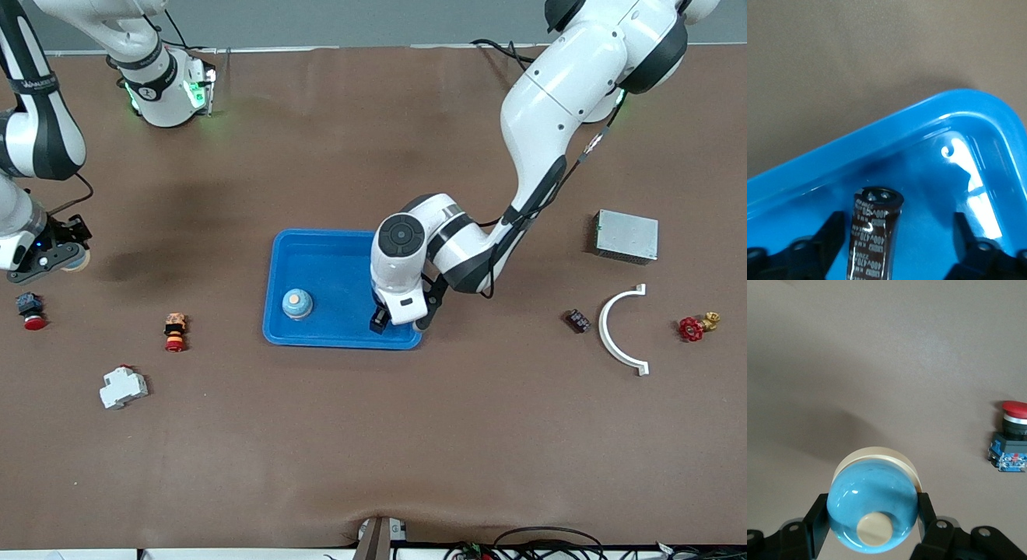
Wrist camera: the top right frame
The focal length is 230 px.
Prompt: How much space is there between your fingertips and the dark capacitor near (x=873, y=230)? A rough figure will do.
Response: 0.04 meters

